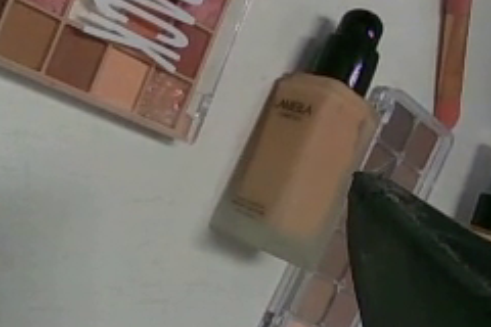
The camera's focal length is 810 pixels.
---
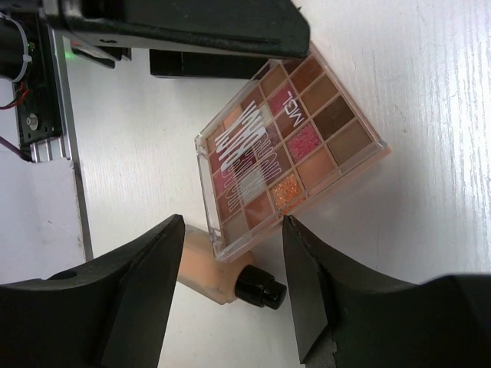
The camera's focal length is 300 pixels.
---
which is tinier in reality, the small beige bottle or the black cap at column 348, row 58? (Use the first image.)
the black cap

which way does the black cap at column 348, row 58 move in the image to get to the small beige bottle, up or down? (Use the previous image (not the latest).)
down

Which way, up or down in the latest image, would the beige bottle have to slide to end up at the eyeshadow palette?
up

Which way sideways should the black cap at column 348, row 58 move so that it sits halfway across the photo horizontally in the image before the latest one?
left

